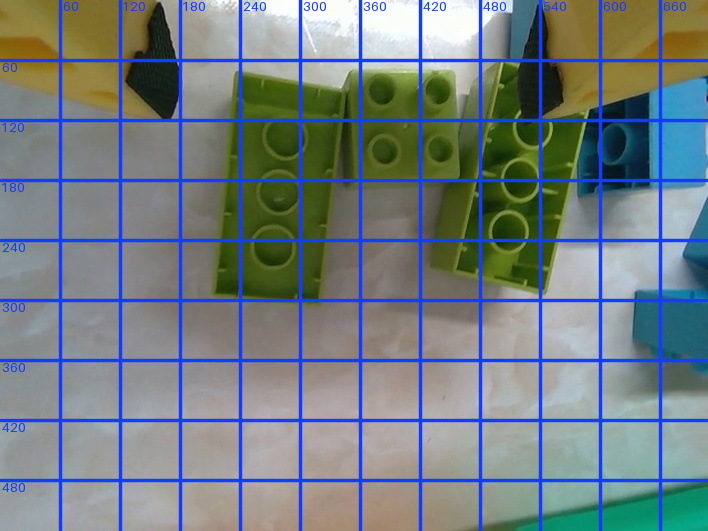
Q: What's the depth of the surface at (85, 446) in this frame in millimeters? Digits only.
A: 132
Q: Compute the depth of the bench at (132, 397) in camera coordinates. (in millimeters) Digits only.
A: 134
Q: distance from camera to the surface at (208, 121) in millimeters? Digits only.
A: 133
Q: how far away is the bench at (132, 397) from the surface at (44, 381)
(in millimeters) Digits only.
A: 25
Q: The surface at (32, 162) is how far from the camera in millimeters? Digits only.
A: 125
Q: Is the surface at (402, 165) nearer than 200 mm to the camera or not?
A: Yes
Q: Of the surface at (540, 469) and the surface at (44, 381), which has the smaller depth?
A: surface at (44, 381)
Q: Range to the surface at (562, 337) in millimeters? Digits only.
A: 159
